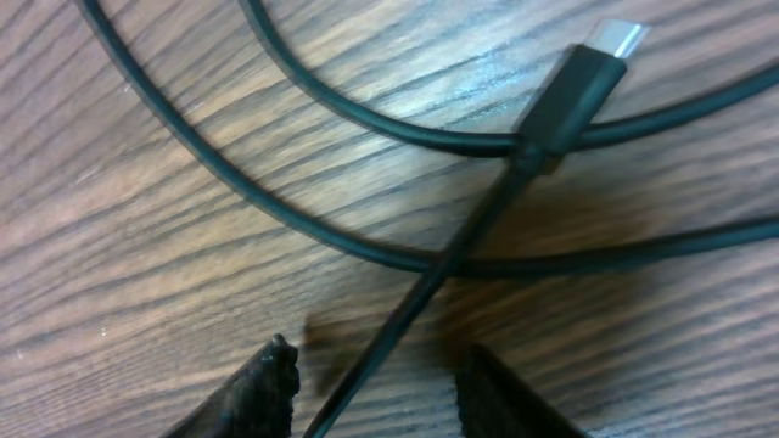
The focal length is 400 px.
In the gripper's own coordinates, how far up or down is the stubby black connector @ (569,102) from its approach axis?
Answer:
up by 0.060 meters
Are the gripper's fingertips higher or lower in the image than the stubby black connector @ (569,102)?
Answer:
lower
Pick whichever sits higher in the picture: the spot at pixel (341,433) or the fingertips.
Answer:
the fingertips
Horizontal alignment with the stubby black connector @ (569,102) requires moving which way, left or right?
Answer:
right
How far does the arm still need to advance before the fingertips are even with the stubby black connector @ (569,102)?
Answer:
0.008 meters
